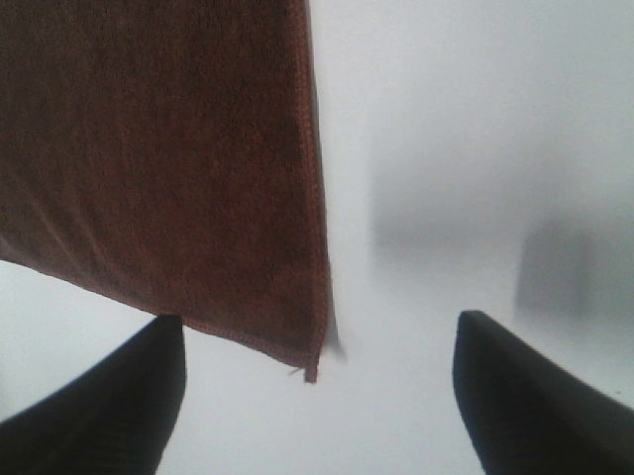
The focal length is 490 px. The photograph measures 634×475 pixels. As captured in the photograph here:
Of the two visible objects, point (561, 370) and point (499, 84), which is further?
point (499, 84)

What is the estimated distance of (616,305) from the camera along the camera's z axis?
130 millimetres

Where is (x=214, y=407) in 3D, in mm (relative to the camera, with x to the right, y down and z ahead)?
(-53, 96, 255)

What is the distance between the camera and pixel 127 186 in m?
0.248

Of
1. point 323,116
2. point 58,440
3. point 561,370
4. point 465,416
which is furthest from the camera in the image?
point 323,116

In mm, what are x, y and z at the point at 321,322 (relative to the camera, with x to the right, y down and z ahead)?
(2, 40, 193)

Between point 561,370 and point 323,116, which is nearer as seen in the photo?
point 561,370

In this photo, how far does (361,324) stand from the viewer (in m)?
0.183

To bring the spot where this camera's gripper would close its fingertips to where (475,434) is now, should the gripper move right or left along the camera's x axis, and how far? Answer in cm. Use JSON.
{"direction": "right", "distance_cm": 3.4}

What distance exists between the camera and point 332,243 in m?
0.182

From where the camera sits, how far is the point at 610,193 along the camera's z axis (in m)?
0.124

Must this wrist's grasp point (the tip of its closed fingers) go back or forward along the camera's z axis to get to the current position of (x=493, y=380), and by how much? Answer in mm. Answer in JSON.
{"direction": "back", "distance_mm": 22}

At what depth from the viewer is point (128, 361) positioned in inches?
3.63

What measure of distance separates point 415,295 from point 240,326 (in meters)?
0.093

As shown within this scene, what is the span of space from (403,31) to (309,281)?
9.5 centimetres

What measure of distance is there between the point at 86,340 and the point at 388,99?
10.67 inches

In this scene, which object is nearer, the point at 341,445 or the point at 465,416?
the point at 465,416

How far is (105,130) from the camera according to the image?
24.7 cm

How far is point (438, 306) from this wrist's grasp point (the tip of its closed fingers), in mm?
57

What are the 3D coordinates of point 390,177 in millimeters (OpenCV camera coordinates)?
(24, -14, 160)

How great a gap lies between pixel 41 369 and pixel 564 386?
409mm

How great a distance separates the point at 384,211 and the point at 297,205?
36mm

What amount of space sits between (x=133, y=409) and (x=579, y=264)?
0.372ft

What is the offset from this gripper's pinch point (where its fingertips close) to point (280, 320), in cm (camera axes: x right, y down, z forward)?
(-1.5, 1.0, 8.7)

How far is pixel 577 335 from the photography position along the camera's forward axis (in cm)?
13.7

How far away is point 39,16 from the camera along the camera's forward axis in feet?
0.842

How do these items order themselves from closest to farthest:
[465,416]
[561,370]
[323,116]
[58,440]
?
1. [58,440]
2. [561,370]
3. [465,416]
4. [323,116]
